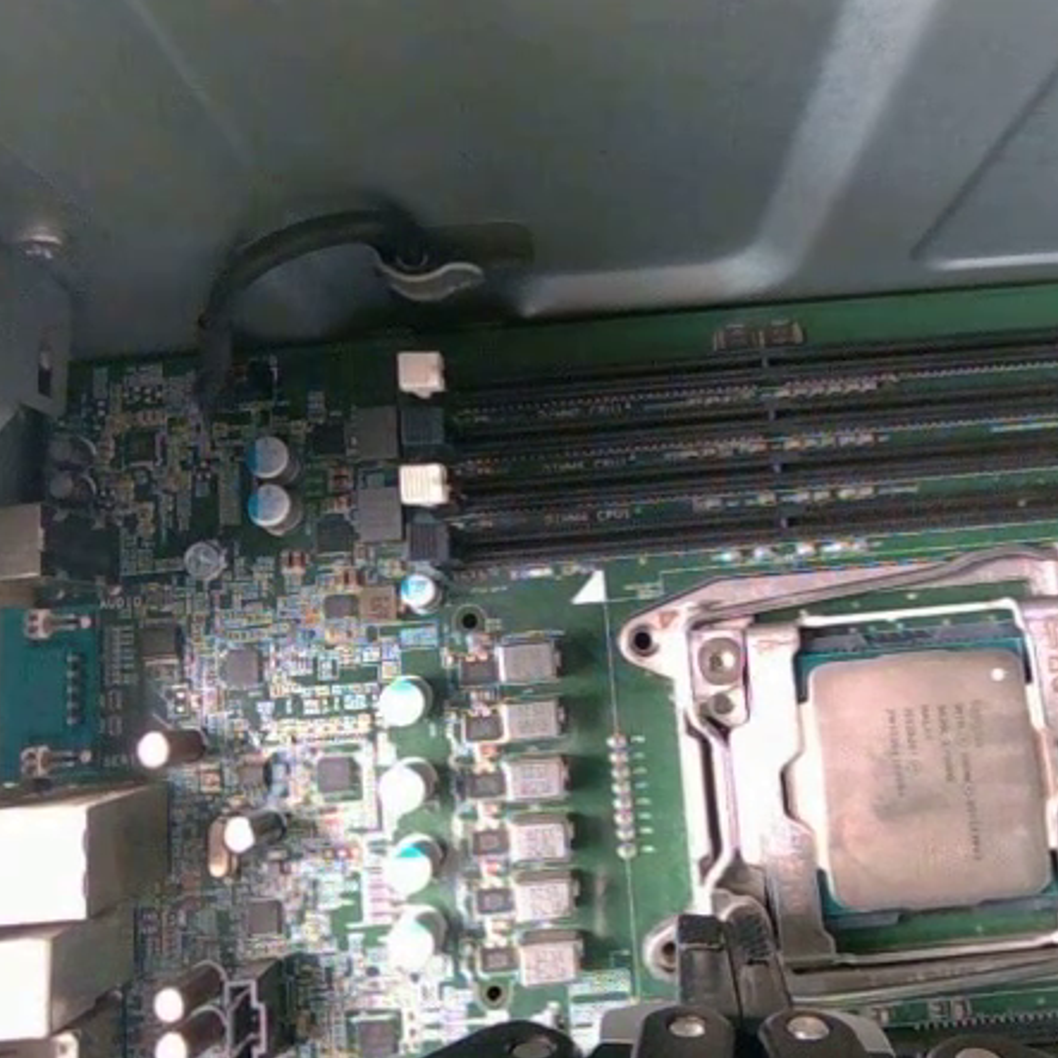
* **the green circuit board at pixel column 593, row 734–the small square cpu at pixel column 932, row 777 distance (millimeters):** 60
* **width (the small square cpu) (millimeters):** 44
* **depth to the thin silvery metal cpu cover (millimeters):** 173
